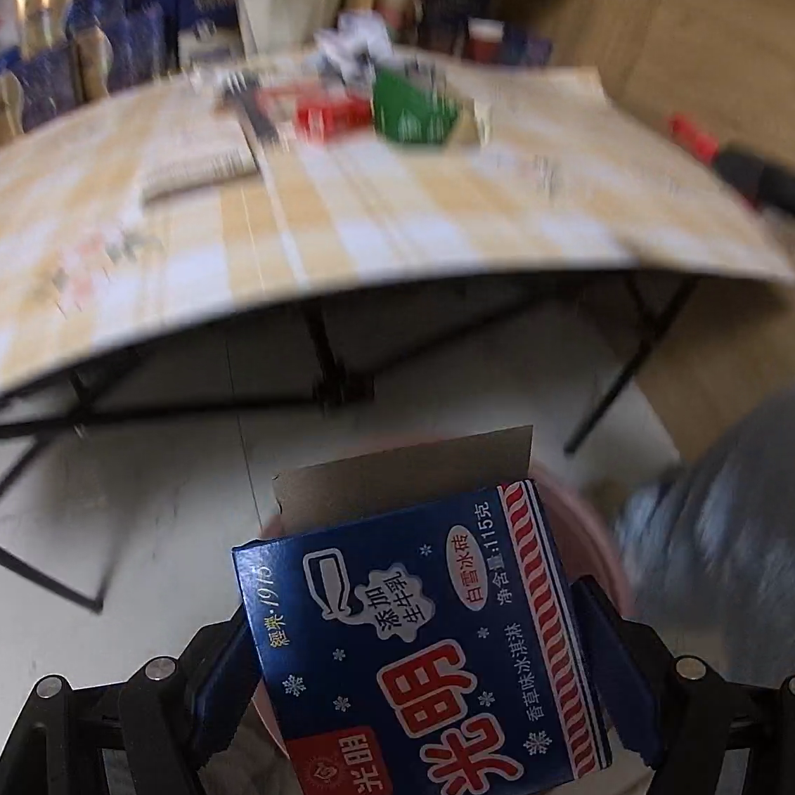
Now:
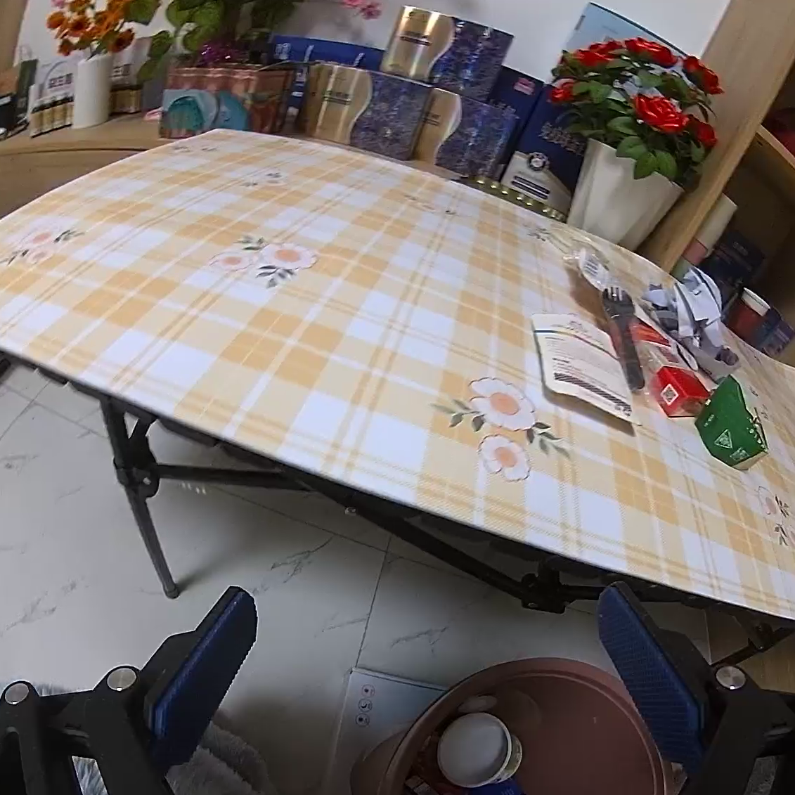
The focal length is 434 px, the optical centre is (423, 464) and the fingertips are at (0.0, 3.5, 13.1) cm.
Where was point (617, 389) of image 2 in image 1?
[224, 153]
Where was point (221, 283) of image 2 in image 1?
out of view
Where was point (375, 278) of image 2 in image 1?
[0, 233]
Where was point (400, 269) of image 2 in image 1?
[24, 208]
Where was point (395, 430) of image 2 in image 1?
out of view
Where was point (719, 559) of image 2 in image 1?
[420, 231]
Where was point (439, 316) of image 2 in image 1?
[49, 219]
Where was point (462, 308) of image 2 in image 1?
[74, 196]
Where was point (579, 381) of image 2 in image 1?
[167, 175]
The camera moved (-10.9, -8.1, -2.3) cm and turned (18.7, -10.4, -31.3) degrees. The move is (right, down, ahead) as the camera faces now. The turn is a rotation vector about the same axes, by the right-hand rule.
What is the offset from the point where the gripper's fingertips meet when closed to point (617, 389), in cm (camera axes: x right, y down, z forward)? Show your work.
Match in image 1: (224, 153)
Lens distortion: too large to triangulate
Estimated depth ≈ 25.6 cm
Right of the camera ≈ 12.5 cm
Down from the camera ≈ -4.9 cm
Offset = (right, down, depth) - fingertips = (12.5, -4.9, 25.6) - (0.0, 3.5, 13.1) = (12.5, -8.4, 12.5) cm
Would closing now pinch that exact spot? no
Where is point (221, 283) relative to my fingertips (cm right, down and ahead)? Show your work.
Match in image 1: out of view, so can't triangulate
Estimated depth ≈ 21.5 cm
Right of the camera ≈ -11.7 cm
Down from the camera ≈ -10.5 cm
Offset = (right, down, depth) - fingertips = (-11.7, -10.5, 21.5) - (0.0, 3.5, 13.1) = (-11.7, -14.0, 8.4) cm
Would closing now pinch that exact spot? no
